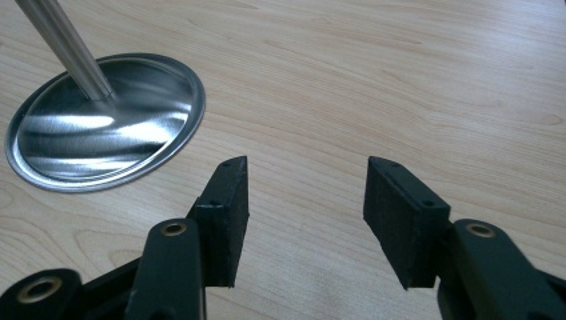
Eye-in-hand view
camera depth of the spot at column 443, row 103 (centimetres): 23
camera depth of the spot at column 180, row 94 (centimetres): 23
camera depth of the spot at column 465, row 207 (centimetres): 18
camera depth of the spot at column 482, row 112 (centimetres): 23
camera depth of the spot at column 385, row 114 (centimetres): 23
camera depth of the spot at column 164, row 62 (centimetres): 26
depth at the spot at column 382, row 136 (centimetres): 21
